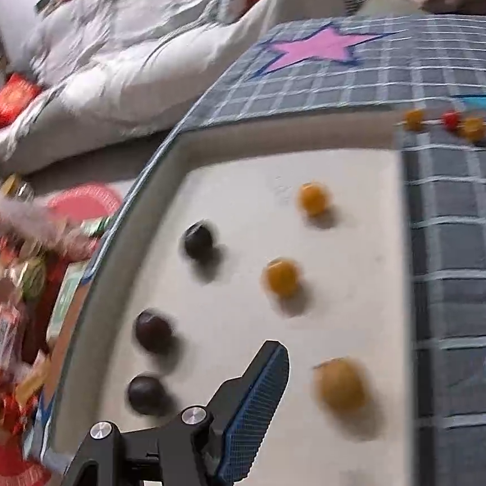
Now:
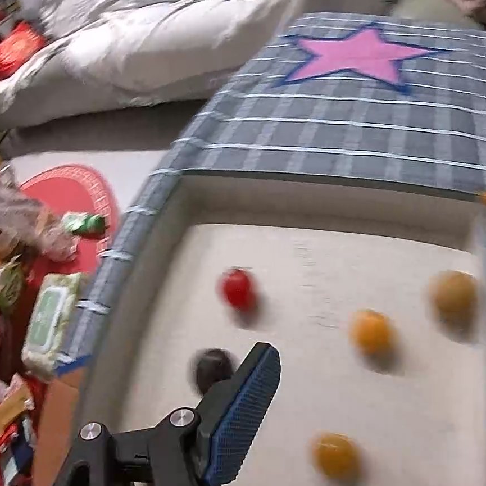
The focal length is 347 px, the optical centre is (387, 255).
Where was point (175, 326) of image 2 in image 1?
[177, 227]
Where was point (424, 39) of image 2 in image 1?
[374, 27]
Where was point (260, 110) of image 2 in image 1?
[239, 95]
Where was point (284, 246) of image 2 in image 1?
[258, 165]
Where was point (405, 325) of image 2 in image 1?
[346, 195]
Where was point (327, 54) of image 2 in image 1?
[293, 51]
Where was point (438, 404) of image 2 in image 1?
[372, 242]
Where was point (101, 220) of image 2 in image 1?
hidden
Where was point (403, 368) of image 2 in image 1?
[343, 221]
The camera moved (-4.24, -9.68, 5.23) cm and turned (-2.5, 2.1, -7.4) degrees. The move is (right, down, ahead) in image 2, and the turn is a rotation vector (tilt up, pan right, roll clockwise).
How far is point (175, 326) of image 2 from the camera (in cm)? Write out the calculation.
Match in image 1: (177, 227)
Lens distortion: too large to triangulate
Depth by eye: about 17.8 cm
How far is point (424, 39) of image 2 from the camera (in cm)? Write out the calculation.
Match in image 1: (374, 27)
Lens distortion: too large to triangulate
Depth by eye: about 43.4 cm
